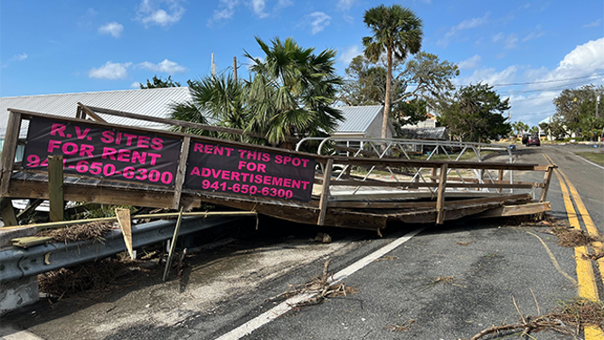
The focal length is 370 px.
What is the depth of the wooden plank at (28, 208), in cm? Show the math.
Edges: (39, 199), (19, 219)
Real size ≈ 40.3 cm
Size in the image = √((39 - 19)² + (219 - 199)²) = 28 px
Distance from the camera = focal length × real size / size in the image = 370 × 40.3 / 28 = 532.5 cm
